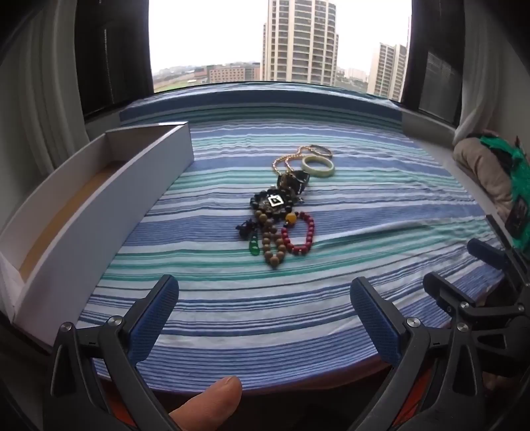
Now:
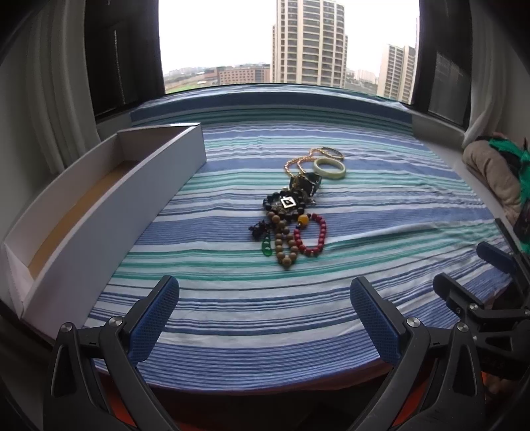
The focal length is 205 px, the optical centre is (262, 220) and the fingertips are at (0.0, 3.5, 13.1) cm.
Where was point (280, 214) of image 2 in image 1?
[267, 213]
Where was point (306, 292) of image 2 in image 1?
[294, 292]
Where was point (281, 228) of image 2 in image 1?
[268, 227]
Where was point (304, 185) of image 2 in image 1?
[292, 183]
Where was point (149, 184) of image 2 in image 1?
[136, 184]
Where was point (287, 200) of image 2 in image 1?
[274, 198]
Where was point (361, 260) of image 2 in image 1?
[350, 258]
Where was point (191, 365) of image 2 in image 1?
[182, 367]
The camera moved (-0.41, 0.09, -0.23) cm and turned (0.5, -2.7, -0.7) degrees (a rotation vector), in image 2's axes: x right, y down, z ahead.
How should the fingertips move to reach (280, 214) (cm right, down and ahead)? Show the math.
Same point in image 1: (267, 213)
Lens distortion: small
With the camera's turn undone = (267, 213) rotated by (-0.5, 2.7, 0.7) degrees = (277, 215)
Shift in x = 277 - 280 = -3 px, too small to triangulate
Depth ≈ 31.6 cm
Right of the camera = (x - centre x) · depth / focal length = (280 - 262) · 31.6 / 205 = 2.8 cm
Down from the camera = (y - centre y) · depth / focal length = (214 - 220) · 31.6 / 205 = -0.9 cm
Offset = (right, down, depth) - fingertips = (2.8, -0.9, 31.6) - (0.0, 3.5, 13.1) = (2.8, -4.4, 18.5) cm
Would closing now pinch that exact spot? no
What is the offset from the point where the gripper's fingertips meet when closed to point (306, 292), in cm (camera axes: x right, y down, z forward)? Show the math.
Same point in image 1: (294, 292)
Lens distortion: small
With the camera's turn undone = (294, 292) rotated by (-0.5, 2.7, 0.7) degrees = (303, 295)
Shift in x = 303 - 306 = -3 px, too small to triangulate
Depth ≈ 23.6 cm
Right of the camera ≈ 5.3 cm
Down from the camera ≈ 8.9 cm
Offset = (right, down, depth) - fingertips = (5.3, 8.9, 23.6) - (0.0, 3.5, 13.1) = (5.3, 5.4, 10.5) cm
Would closing now pinch that exact spot? no
